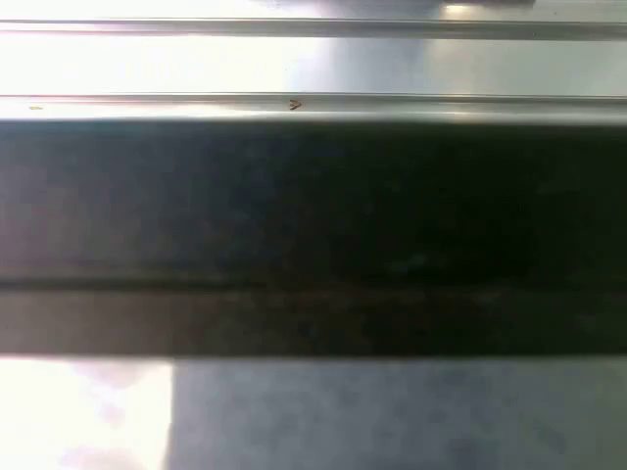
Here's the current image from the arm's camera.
**What's the distance from my viewpoint to the point at (269, 63)? Measure in cm. No need to be exact. Tell me briefly.**
Estimated at 20cm.

**I want to know how far the point at (383, 69) is from the point at (129, 60). Measure in cm. No need to be exact. Answer in a sentence.**
It comes to 13cm.

**Quick sanity check: the point at (389, 87) more than 40cm out from the camera? Reply YES or NO.**
NO

